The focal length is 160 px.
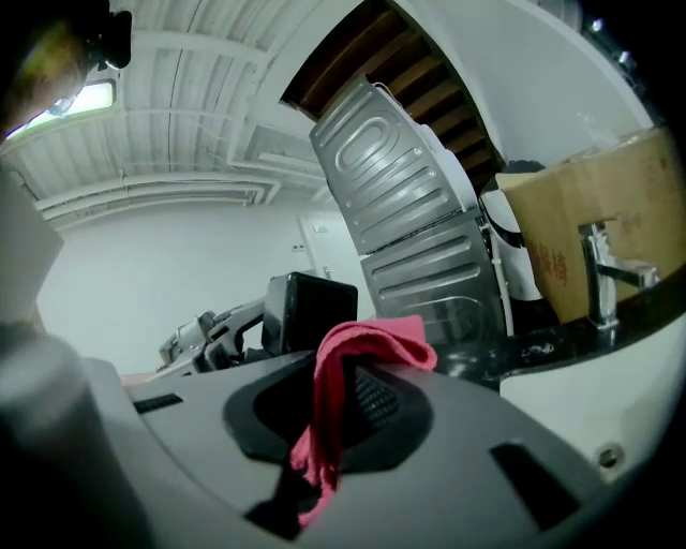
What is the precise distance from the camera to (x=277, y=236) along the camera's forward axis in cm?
215.9

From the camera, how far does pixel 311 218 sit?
8.697ft

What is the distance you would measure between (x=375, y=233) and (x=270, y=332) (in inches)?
24.50

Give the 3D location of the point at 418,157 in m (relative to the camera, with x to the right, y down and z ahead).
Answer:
(0.302, -0.420, 0.467)

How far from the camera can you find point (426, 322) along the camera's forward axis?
1.897 ft

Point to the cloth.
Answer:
(330, 371)

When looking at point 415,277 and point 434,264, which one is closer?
point 434,264

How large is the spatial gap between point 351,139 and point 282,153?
1.35m

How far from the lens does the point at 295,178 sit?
6.653 feet

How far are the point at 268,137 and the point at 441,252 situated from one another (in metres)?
1.93

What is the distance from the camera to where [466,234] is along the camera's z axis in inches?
16.80

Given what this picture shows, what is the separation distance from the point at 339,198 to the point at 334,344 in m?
0.79

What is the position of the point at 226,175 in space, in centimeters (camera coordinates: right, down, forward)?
(-115.5, -106.7, 139.7)

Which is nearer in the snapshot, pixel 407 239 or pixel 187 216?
pixel 407 239

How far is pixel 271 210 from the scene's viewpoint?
7.255ft

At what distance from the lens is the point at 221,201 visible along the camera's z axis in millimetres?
1762

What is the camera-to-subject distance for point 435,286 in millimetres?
532

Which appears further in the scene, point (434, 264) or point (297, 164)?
point (297, 164)
